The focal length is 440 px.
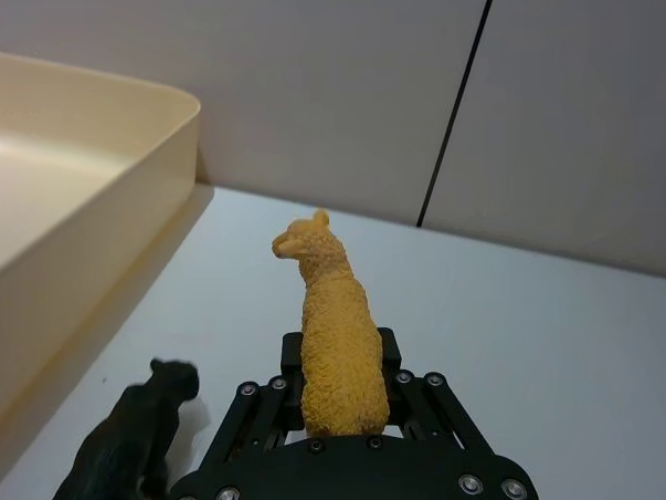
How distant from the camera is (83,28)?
0.350 metres

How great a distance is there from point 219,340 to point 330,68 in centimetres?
23.2

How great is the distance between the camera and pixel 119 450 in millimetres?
147

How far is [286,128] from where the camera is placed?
0.382 m

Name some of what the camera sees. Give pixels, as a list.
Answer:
- llama toy (327,288)

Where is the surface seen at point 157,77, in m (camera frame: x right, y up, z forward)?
(-0.150, 0.146, 0.367)

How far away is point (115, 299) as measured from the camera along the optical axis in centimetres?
26.7

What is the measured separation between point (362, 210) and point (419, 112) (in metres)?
0.104

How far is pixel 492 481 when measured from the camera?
0.329ft

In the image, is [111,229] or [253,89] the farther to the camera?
[253,89]

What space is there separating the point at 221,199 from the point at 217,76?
0.337ft

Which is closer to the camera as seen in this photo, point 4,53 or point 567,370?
point 567,370

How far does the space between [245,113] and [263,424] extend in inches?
12.05

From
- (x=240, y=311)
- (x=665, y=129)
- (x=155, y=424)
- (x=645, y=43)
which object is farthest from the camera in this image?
(x=665, y=129)

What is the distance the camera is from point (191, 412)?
217 mm

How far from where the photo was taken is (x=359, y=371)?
14.2 centimetres

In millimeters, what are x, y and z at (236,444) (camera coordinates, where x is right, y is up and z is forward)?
(-28, -57, 126)

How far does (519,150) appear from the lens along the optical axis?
376 millimetres
